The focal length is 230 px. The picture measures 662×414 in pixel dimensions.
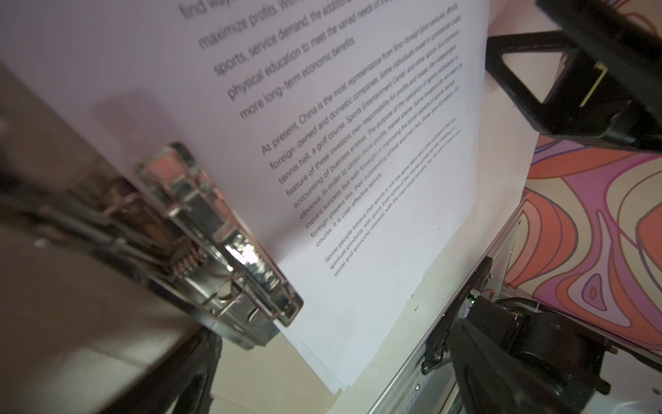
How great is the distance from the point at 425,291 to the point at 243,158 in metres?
0.233

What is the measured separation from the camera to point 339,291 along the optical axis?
14.2cm

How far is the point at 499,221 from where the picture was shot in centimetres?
39.4

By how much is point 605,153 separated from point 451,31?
472 millimetres

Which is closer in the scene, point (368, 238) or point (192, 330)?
point (192, 330)

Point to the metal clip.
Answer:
(214, 243)

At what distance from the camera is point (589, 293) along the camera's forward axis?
501mm

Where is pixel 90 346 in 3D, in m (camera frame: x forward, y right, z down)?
(0.068, -0.071, 0.039)

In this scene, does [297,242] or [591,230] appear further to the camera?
[591,230]

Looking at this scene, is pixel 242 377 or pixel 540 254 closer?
pixel 242 377

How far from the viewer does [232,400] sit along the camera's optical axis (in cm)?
11.2

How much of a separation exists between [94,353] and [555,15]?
0.204 metres

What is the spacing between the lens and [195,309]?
0.073m

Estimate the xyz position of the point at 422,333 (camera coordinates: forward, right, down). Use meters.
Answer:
(0.283, 0.111, 0.148)

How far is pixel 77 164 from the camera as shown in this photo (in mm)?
56

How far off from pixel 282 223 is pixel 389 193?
0.247 feet

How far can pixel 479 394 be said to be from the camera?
7.5 cm

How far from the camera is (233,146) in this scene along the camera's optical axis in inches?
3.05
